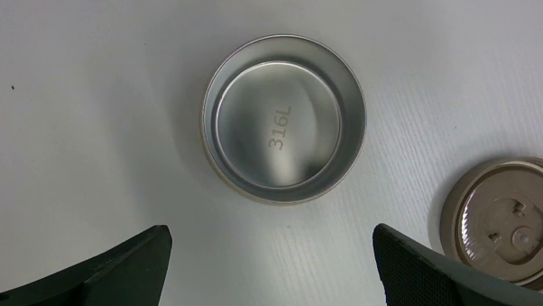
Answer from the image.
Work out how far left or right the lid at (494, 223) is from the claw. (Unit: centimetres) My estimate is 19 centimetres right.
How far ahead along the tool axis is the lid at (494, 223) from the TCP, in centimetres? It's 9 centimetres.
